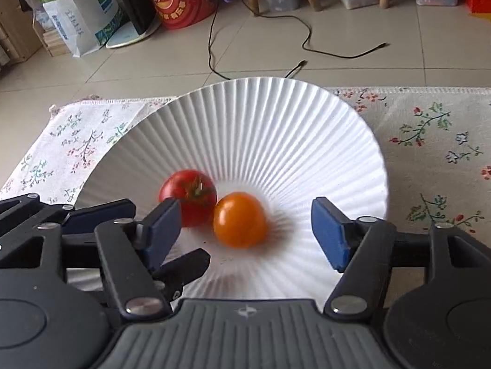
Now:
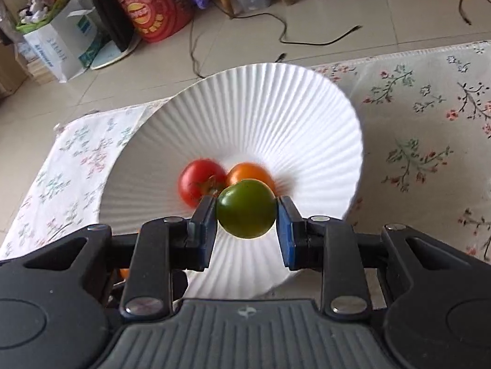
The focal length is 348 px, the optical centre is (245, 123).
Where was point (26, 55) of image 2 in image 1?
[43, 24]
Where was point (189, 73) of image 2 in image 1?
[204, 67]
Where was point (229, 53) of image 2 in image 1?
[247, 52]
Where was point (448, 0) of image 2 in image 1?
[481, 30]
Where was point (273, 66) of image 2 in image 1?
[292, 83]
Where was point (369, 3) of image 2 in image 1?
[399, 21]
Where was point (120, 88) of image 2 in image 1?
[131, 71]
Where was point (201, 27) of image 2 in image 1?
[223, 20]
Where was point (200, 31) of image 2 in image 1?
[222, 25]
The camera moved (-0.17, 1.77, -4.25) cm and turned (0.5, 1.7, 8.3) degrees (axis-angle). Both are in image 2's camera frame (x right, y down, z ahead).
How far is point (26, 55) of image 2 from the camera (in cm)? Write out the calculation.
In image 1: (43, 24)
Lens distortion: too large to triangulate
Depth by eye ≈ 148.0 cm
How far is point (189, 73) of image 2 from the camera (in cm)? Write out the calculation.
In image 1: (204, 67)
Lens distortion: small
Without the rotation = (204, 67) rotated by (-0.5, -1.7, -8.3) degrees = (186, 77)
Shift in y = 77 - 73 = 4 px, too small to triangulate
Depth by eye ≈ 107.3 cm
